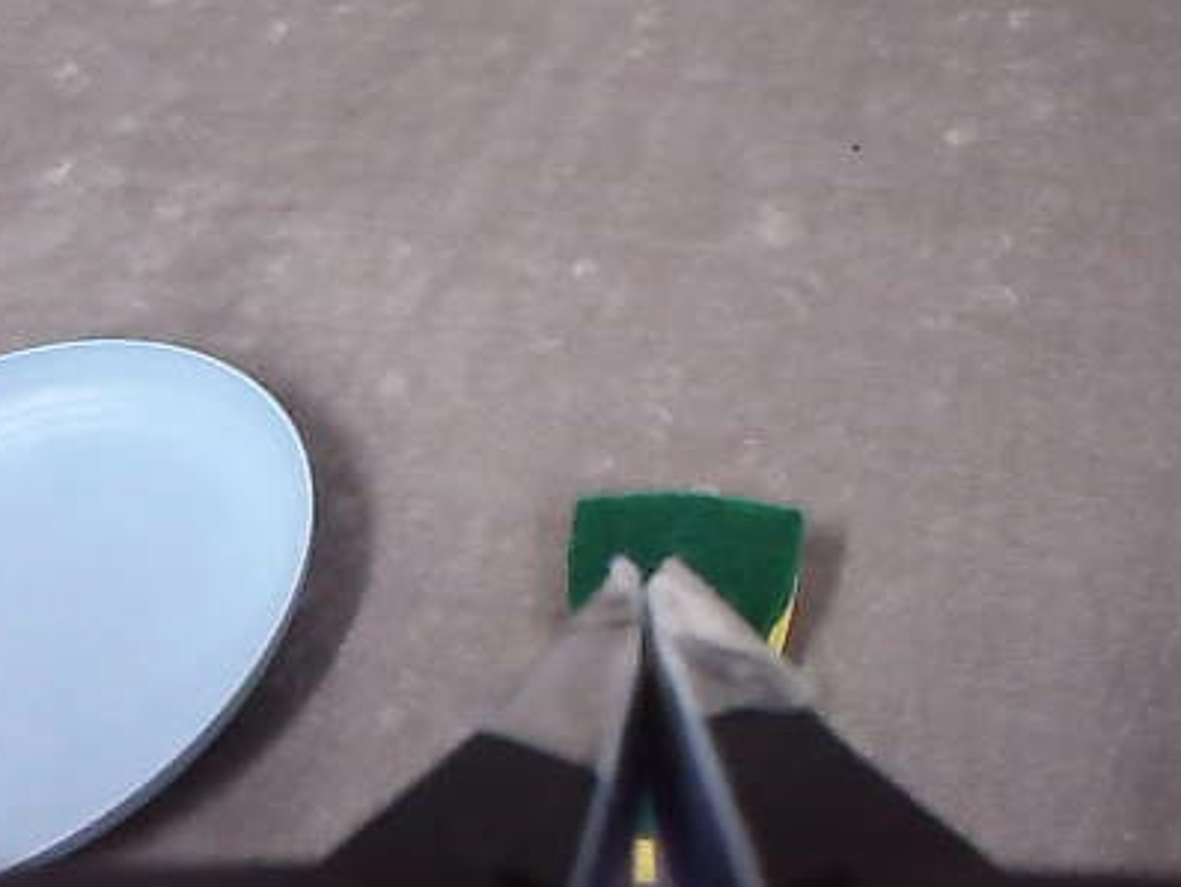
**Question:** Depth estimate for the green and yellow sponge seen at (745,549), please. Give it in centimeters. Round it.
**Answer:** 37 cm

